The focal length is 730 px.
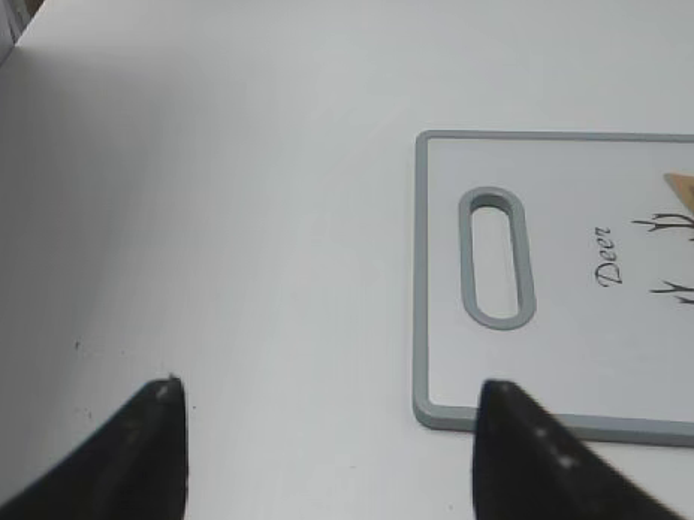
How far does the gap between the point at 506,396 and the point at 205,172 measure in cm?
43.2

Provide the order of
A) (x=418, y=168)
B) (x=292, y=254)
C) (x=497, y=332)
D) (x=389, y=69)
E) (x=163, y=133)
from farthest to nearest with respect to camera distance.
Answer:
(x=389, y=69) → (x=163, y=133) → (x=418, y=168) → (x=292, y=254) → (x=497, y=332)

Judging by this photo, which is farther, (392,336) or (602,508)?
(392,336)

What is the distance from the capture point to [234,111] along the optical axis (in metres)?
0.561

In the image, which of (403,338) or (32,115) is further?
(32,115)

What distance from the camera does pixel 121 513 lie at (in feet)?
0.287

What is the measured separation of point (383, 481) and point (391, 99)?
0.304m

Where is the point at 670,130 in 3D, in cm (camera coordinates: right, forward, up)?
(22.4, 52.1, 9.0)

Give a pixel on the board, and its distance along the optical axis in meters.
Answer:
(551, 369), 0.397 meters

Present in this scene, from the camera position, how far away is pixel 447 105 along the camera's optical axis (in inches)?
21.73

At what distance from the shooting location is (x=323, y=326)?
42.5 centimetres

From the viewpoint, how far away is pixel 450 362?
40.3cm

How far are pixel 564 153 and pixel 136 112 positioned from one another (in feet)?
1.052

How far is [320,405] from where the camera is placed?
1.288 feet

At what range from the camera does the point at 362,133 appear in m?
0.536

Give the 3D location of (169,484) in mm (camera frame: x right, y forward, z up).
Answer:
(-26, 108, -33)

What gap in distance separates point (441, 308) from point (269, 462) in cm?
13.1

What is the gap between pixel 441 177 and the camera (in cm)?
49.6
